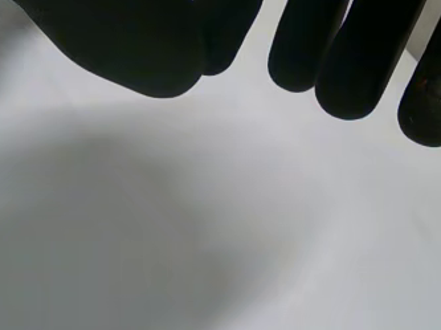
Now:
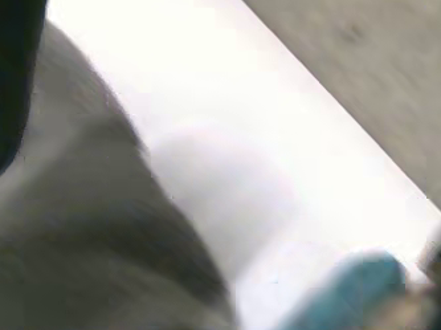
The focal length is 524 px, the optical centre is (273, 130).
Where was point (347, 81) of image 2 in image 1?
out of view
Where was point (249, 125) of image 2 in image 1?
out of view
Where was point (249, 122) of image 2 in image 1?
out of view
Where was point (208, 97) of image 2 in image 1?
out of view
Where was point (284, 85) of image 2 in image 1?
out of view
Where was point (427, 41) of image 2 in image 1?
out of view
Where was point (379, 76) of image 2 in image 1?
out of view
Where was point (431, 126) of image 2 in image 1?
out of view
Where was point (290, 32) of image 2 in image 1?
out of view
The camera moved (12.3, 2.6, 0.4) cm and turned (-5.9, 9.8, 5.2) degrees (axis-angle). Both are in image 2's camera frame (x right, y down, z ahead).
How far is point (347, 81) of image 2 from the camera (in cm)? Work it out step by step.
In image 1: out of view, so can't triangulate
Depth by eye: about 65.2 cm
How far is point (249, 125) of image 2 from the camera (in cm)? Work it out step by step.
In image 1: out of view, so can't triangulate
Depth by eye: about 44.5 cm
